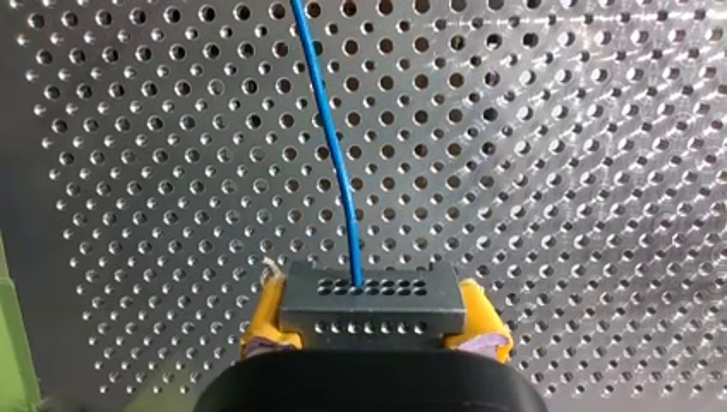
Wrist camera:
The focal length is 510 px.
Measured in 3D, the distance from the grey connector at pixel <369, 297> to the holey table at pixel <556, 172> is 22.3 cm.
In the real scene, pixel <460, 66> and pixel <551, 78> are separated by 5.2 cm, point to point.
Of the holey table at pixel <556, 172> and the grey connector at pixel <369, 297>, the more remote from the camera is the holey table.
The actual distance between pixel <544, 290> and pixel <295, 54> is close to 21.5 cm.
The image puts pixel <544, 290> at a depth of 33.8 cm.
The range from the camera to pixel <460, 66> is 29.5 cm.
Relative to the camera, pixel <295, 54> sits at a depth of 29.7 cm.
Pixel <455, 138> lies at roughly 30.8 cm from the camera.
